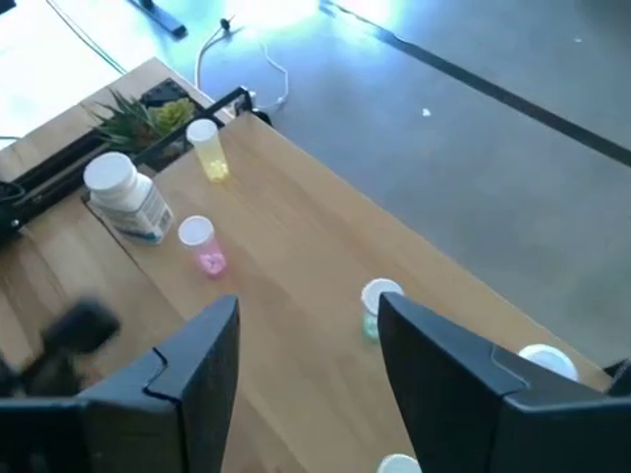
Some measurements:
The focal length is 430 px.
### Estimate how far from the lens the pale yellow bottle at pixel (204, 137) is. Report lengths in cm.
Its depth is about 37.9 cm.

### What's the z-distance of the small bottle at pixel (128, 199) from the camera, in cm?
It's about 34.6 cm away.

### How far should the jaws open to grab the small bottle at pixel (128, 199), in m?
Probably around 0.049 m.

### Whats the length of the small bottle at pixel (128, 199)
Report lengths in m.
Around 0.089 m, longest side.

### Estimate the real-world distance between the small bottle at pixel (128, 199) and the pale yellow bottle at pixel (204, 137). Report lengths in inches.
Roughly 3.4 in.

